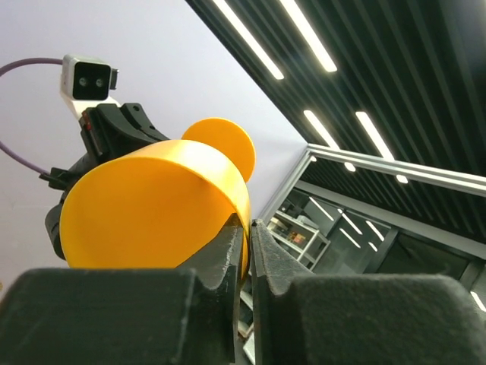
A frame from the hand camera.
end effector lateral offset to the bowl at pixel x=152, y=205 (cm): 5.4 left
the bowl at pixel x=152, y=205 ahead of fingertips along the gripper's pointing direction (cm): 1.7
